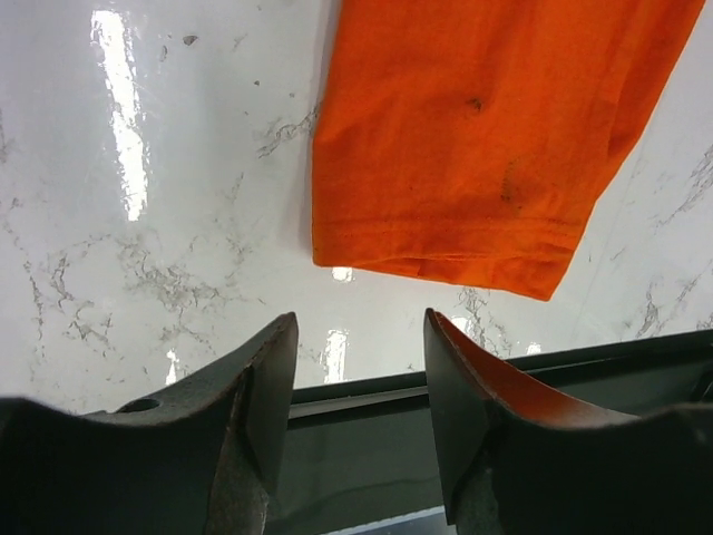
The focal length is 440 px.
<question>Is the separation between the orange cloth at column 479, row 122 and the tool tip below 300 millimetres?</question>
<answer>yes</answer>
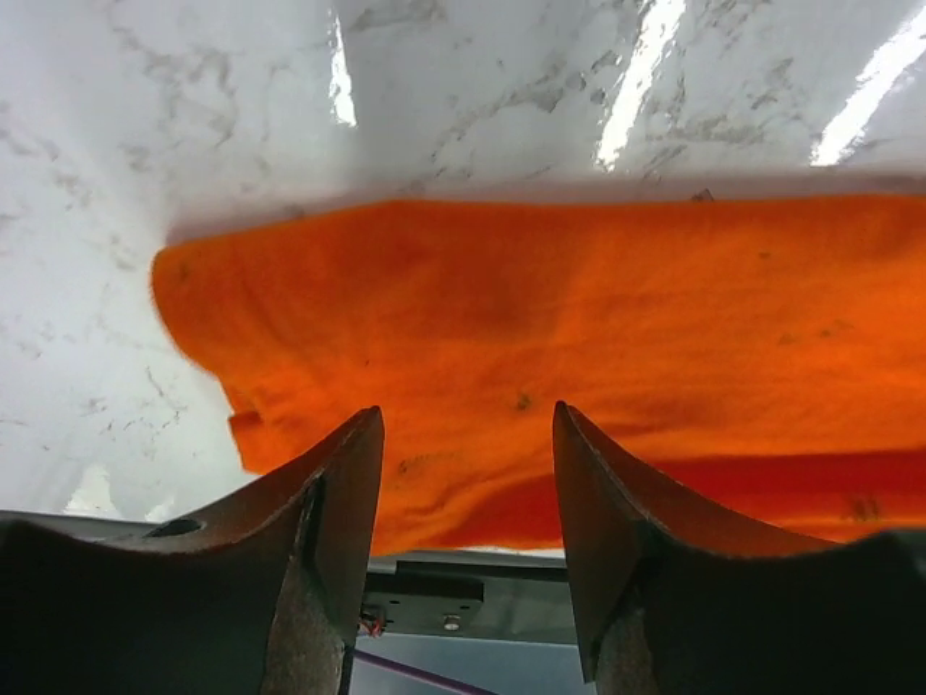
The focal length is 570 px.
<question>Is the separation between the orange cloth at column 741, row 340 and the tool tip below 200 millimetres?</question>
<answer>yes</answer>
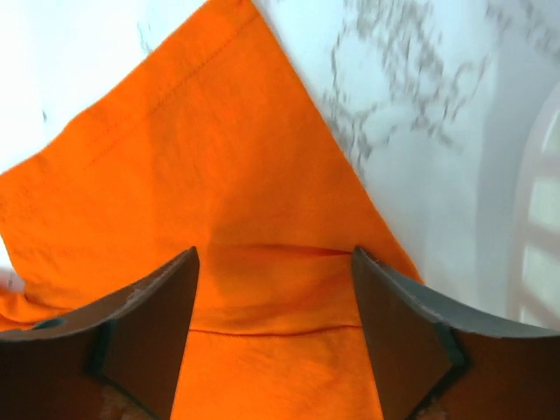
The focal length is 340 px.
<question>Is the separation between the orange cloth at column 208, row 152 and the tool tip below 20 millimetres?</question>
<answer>no</answer>
